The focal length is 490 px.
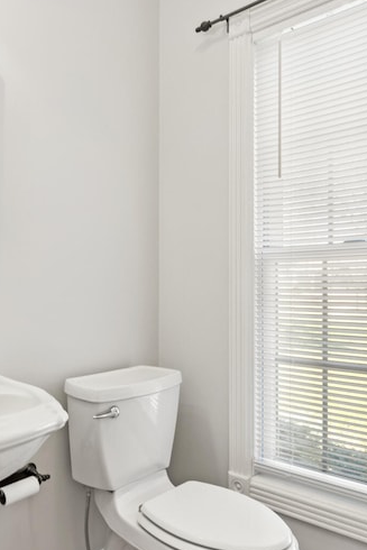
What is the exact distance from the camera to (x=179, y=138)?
2030 mm

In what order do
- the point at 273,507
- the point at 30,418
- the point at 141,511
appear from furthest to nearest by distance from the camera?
1. the point at 273,507
2. the point at 141,511
3. the point at 30,418

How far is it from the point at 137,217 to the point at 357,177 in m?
0.82

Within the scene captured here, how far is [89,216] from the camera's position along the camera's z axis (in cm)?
177

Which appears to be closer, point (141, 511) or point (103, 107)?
point (141, 511)

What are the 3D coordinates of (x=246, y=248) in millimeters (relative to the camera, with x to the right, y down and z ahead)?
(221, -95, 1811)

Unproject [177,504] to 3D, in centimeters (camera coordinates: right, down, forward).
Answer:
(-2, 68, 147)

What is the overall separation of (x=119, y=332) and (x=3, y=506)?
71 cm

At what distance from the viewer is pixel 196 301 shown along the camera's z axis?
197cm

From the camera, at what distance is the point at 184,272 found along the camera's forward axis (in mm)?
2005

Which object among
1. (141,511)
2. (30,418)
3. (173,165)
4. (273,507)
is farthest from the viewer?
(173,165)

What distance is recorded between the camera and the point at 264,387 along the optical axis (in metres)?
1.81

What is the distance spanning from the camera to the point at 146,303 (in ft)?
6.64

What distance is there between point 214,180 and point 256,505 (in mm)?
1138

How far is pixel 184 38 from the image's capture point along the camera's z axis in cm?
202

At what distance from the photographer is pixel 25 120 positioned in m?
1.55

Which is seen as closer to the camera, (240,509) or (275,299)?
(240,509)

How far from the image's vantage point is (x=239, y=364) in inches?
71.8

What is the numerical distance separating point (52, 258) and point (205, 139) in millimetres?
778

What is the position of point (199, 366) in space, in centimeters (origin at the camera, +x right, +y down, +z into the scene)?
(6, 36, 195)

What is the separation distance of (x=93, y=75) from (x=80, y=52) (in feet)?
0.31

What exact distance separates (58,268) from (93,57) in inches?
31.3

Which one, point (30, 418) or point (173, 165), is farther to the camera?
point (173, 165)
